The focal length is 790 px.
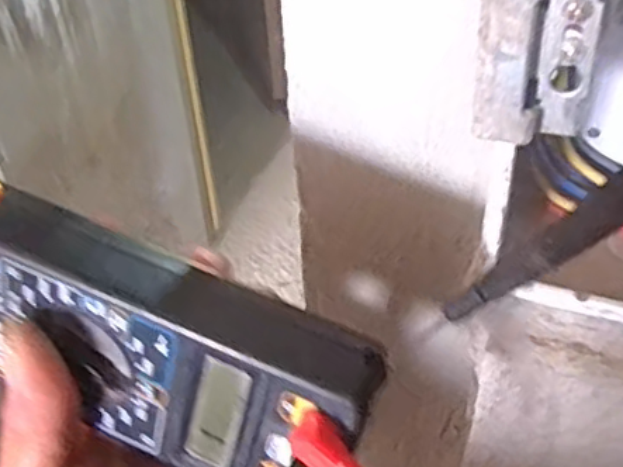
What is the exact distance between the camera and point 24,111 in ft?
5.399

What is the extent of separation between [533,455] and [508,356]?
0.055m

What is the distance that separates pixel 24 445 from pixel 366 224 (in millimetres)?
163

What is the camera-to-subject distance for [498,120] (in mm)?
246

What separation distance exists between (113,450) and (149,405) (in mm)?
43

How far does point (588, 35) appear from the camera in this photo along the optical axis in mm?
228

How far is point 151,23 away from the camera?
2041 millimetres

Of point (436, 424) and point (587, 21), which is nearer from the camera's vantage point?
point (587, 21)

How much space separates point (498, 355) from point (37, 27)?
1.536 metres

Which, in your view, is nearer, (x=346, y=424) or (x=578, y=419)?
(x=346, y=424)

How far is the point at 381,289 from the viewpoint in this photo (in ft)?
1.169

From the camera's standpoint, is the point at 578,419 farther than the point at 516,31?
Yes

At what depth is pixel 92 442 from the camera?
27.2cm

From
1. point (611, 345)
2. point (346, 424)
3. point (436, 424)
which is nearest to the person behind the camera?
point (346, 424)

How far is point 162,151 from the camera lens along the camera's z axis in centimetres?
218.2

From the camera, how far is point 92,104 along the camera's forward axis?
1.850 meters

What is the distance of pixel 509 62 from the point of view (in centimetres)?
23.3

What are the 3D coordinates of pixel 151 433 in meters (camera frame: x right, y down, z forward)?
(-0.053, 0.066, 0.256)

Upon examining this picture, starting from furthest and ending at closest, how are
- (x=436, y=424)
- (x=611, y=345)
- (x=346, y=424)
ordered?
1. (x=436, y=424)
2. (x=611, y=345)
3. (x=346, y=424)

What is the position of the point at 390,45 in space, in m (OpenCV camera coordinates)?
(0.028, -0.067, 0.284)

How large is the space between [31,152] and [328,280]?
1531mm

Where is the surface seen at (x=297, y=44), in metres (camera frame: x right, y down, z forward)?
(-0.005, -0.070, 0.294)

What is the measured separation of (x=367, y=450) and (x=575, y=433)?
0.511 ft
